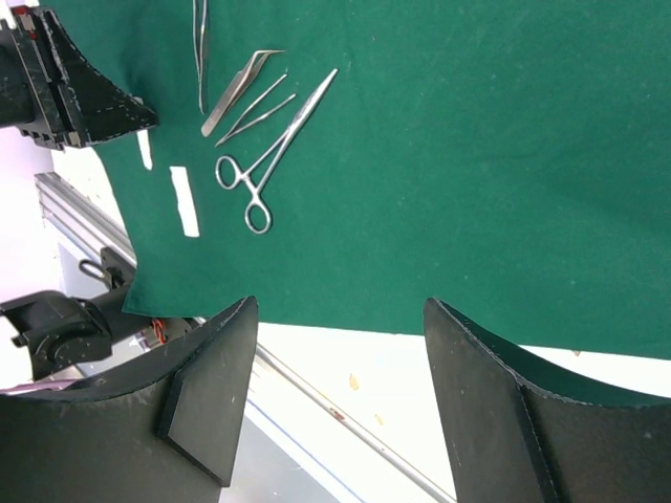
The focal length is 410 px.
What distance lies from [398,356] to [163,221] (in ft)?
0.977

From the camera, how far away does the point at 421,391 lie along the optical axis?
314 millimetres

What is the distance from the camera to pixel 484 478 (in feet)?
0.289

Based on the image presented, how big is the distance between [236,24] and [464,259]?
0.763ft

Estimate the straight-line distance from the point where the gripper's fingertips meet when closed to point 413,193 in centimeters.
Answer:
13.2

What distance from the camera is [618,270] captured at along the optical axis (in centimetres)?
20.6

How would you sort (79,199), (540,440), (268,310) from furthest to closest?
(79,199) > (268,310) > (540,440)

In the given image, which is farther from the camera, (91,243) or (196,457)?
(91,243)

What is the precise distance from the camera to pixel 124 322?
19.17 inches

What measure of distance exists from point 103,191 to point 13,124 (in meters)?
0.220

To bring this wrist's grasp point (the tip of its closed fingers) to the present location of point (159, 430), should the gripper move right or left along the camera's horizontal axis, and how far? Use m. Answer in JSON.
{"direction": "left", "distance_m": 0.031}

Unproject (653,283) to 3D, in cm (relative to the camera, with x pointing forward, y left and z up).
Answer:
(19.9, -15.1, -1.2)

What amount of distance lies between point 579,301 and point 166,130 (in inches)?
14.59

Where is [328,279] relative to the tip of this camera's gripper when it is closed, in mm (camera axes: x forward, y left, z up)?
(181, 11, 1)

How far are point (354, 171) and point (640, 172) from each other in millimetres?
160

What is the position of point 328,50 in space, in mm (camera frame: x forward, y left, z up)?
(260, 10, 131)

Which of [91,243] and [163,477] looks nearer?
[163,477]

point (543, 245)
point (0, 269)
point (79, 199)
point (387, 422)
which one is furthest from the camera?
point (0, 269)

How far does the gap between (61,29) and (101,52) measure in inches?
4.72

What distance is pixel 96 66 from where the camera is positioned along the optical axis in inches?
16.62

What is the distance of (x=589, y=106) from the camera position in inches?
7.48

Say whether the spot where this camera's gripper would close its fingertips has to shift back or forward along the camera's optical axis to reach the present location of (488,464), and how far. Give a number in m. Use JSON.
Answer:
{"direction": "back", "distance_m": 0.064}

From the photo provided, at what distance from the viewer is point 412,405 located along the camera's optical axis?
12.80 inches

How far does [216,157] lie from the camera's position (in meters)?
0.360

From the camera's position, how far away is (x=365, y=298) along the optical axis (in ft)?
1.029

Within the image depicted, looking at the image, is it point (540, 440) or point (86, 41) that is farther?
point (86, 41)

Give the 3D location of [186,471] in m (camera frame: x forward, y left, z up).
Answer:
(0.083, 0.032, -0.043)
